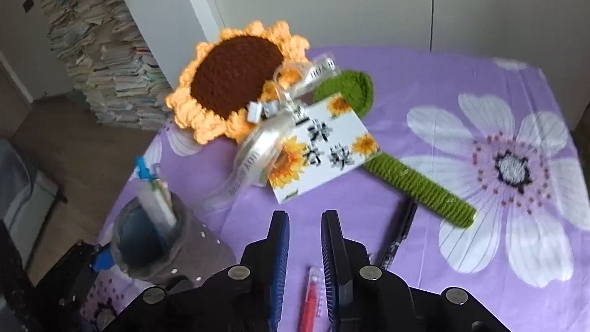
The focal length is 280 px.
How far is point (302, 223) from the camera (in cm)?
25.9
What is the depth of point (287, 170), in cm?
26.9
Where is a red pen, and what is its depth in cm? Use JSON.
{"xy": [314, 277], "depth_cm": 21.8}
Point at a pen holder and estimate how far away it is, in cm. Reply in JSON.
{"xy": [186, 251], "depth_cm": 16.6}
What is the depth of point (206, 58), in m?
0.343
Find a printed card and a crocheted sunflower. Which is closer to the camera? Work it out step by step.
Printed card: pixel (329, 143), depth ≈ 27.7 cm
Crocheted sunflower: pixel (230, 72), depth ≈ 32.1 cm
Depths: 27.7 < 32.1
Closer: printed card
